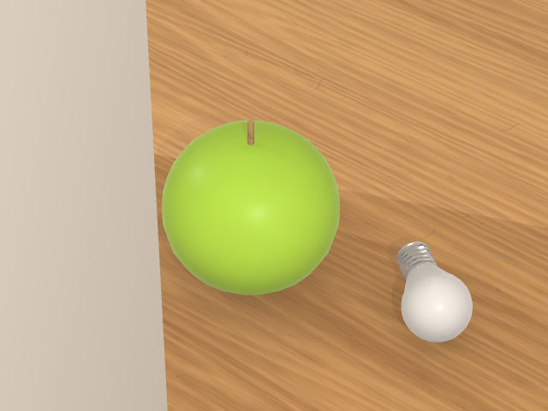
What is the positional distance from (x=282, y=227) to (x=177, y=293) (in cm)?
6.4

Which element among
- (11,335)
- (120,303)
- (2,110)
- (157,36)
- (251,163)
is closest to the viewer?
(2,110)

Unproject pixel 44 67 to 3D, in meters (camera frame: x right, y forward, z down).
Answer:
(-0.052, 0.352, -0.032)

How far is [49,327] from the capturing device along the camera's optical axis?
1.274 ft

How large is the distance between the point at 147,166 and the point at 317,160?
5.81 inches

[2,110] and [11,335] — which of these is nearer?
[2,110]

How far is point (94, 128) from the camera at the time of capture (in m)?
0.394

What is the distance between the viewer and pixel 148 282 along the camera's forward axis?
0.470m

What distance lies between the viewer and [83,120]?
38.4cm

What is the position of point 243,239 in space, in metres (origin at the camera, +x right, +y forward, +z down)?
(-0.011, 0.565, 0.012)

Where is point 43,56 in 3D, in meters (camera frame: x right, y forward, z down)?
(-0.052, 0.349, -0.034)

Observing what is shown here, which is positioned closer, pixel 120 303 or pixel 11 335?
pixel 11 335

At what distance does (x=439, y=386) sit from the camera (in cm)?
57.0

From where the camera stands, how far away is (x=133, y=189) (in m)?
0.436

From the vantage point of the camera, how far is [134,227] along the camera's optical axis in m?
0.444

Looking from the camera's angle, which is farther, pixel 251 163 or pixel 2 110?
pixel 251 163

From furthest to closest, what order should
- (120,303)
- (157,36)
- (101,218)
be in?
(157,36), (120,303), (101,218)

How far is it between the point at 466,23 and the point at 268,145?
212mm

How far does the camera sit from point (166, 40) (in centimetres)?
73.9

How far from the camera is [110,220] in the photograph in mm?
421

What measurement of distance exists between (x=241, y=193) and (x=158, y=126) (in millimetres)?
134

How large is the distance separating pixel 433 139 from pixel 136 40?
0.290 metres

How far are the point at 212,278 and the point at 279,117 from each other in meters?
0.133
